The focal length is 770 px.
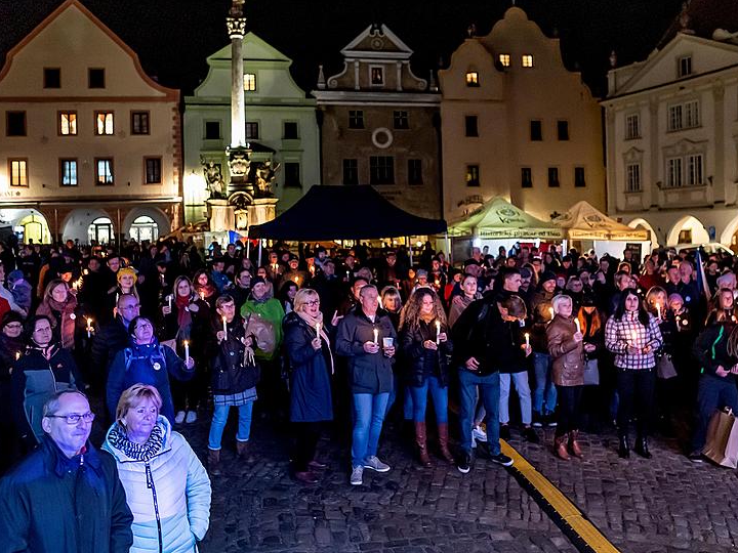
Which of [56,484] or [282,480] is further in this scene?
[282,480]

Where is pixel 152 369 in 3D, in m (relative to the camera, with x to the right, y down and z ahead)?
(-1.82, 0.78, 6.50)

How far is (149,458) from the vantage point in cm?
395

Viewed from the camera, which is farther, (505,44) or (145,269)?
(505,44)

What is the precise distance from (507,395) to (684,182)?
29.3m

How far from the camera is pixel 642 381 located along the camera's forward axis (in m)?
8.06

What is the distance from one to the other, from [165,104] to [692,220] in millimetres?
25507

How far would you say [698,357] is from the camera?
8.10 metres

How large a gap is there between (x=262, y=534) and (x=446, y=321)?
314 cm

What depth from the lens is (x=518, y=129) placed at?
40.3m

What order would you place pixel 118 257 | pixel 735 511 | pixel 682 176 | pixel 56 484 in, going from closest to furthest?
1. pixel 56 484
2. pixel 735 511
3. pixel 118 257
4. pixel 682 176

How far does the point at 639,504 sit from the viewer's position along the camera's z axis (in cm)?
689

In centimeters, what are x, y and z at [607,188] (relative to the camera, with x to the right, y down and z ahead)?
(1220, -449, 3953)

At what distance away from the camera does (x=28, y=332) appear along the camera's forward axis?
683 cm

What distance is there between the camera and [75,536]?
3.46 m

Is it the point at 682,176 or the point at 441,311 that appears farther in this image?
the point at 682,176

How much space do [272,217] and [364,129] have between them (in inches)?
323

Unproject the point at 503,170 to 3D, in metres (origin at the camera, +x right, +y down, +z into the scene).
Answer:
(7.06, -5.56, 40.45)

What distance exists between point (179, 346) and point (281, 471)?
2.12 meters

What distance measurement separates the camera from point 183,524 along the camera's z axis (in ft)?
13.4

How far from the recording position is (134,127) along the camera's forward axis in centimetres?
3754

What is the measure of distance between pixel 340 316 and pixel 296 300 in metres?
1.42

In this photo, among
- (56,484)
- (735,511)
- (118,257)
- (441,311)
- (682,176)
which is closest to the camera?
(56,484)
